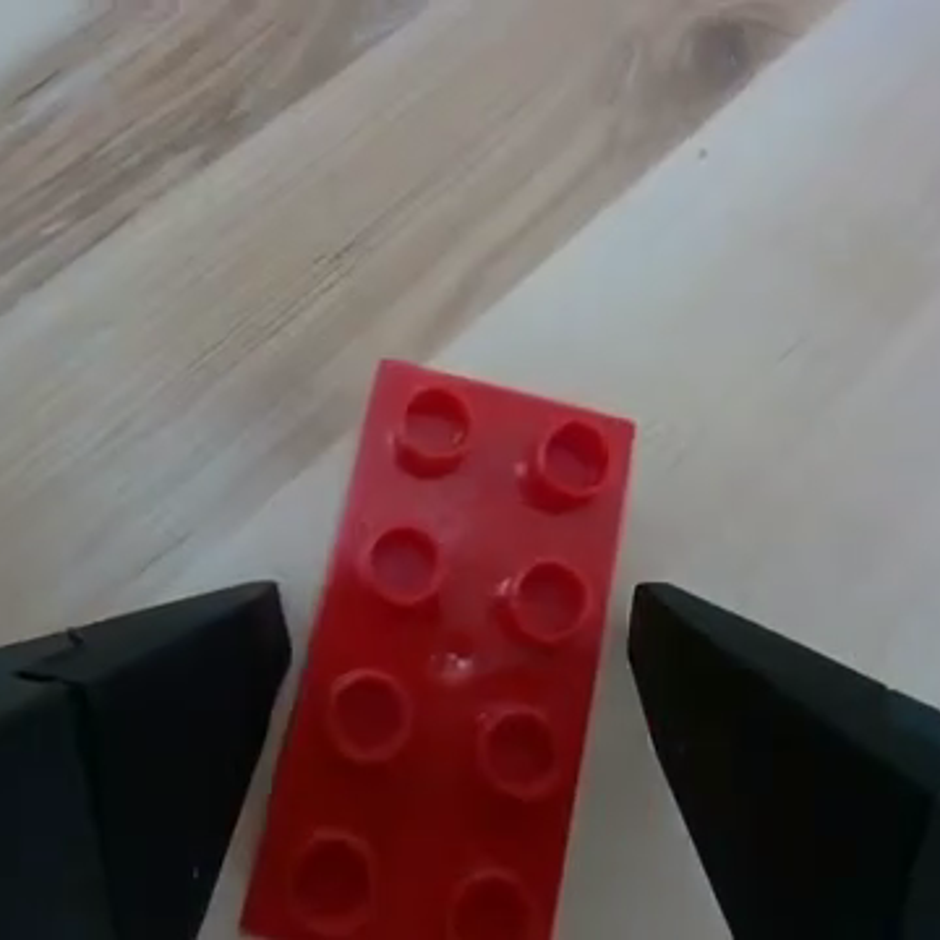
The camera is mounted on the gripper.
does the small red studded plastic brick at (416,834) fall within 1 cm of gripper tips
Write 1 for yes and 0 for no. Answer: 0
